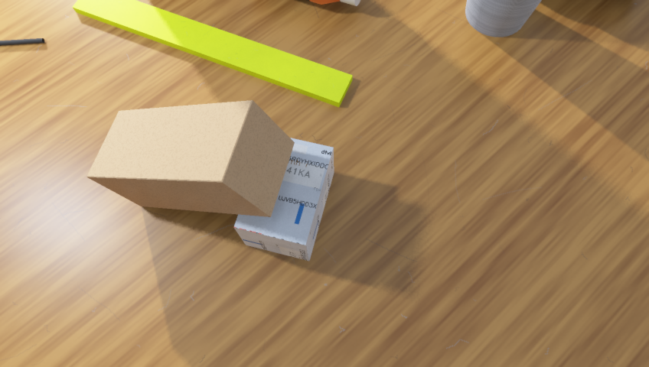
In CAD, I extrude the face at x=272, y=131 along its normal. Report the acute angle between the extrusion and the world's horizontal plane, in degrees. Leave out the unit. 26
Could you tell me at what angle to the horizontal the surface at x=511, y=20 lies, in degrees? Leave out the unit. 82
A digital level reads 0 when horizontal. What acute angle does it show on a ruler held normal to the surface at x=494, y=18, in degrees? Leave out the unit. 7
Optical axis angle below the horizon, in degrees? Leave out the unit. 67
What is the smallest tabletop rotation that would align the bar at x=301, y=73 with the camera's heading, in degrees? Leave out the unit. 63
